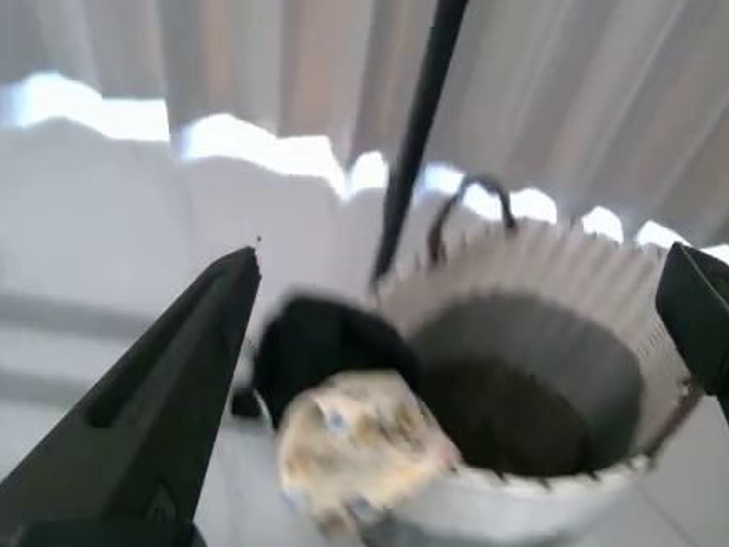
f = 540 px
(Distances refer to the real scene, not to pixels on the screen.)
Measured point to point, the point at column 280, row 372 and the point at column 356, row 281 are 28.2 inches apart.
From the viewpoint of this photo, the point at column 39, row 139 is 50.1 inches away.
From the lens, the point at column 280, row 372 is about 18.0 inches away.
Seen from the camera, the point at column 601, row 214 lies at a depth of 49.4 inches.
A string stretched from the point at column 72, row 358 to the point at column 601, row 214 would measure 44.8 inches.
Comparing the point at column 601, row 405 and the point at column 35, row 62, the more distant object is the point at column 35, row 62.
